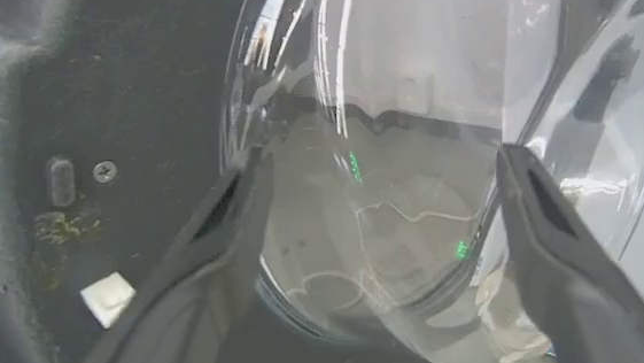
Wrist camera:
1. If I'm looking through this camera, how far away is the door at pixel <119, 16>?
Around 19.1cm.
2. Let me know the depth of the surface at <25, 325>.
It's 20.8cm away.
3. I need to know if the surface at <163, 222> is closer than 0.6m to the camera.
yes
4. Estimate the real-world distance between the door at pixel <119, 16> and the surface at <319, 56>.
Roughly 7.2cm.
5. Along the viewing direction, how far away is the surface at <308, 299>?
Approximately 26.1cm.
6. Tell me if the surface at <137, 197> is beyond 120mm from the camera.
yes
